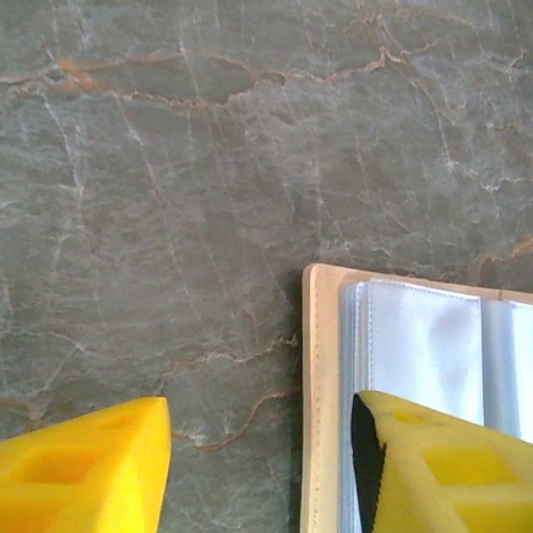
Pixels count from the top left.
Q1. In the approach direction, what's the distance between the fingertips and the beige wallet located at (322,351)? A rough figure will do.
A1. Roughly 4 centimetres.

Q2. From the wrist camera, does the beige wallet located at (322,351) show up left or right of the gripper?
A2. Right.

